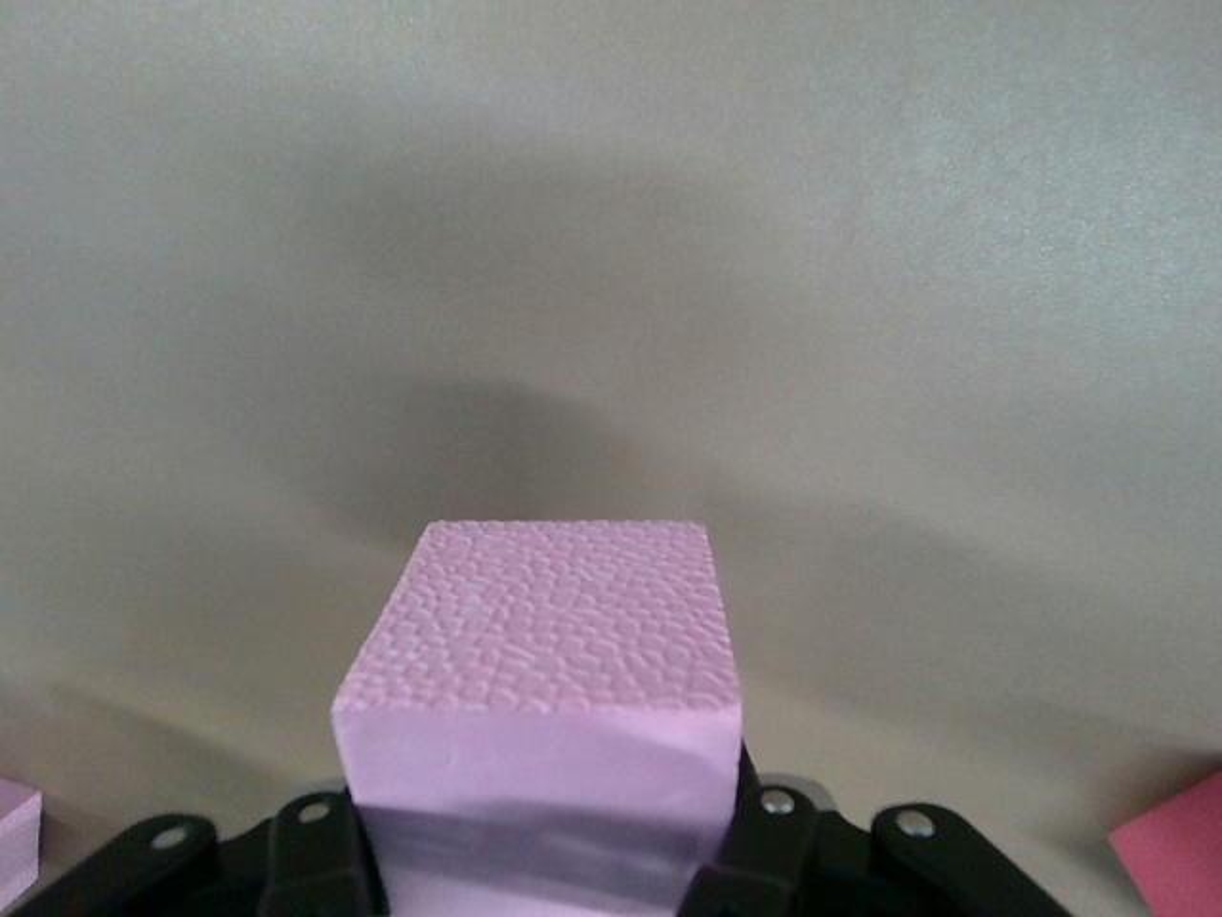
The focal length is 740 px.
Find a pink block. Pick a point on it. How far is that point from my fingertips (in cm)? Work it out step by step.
Where the fingertips would meet: at (567, 730), depth ≈ 16.4 cm
Pink block: at (537, 715), depth ≈ 10.2 cm
Forward = object depth - fingertip depth = 10.2 - 16.4 = -6.2 cm
Right of the fingertips ≈ 0.0 cm
Down from the fingertips ≈ -2.5 cm
Distance = √(forward² + right² + down²) = √((-6.2)² + 0.0² + (-2.5)²) = 6.7 cm
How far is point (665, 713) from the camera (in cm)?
10.2
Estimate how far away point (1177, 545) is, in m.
0.240
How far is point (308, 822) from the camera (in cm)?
10.9
